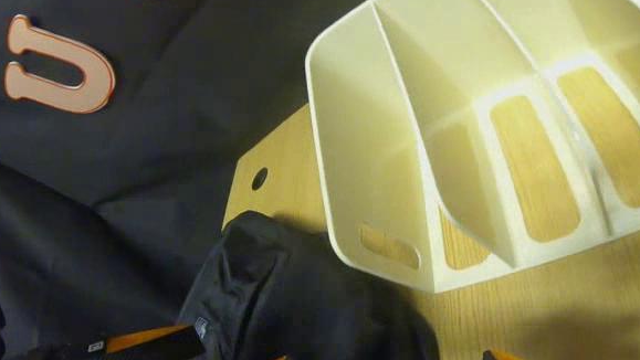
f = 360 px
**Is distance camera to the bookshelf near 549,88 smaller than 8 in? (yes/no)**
No

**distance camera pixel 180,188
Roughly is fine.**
39 in

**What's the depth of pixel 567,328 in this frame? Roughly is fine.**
7 in

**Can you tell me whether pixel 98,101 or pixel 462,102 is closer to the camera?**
Pixel 462,102

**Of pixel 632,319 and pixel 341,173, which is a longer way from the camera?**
Pixel 341,173

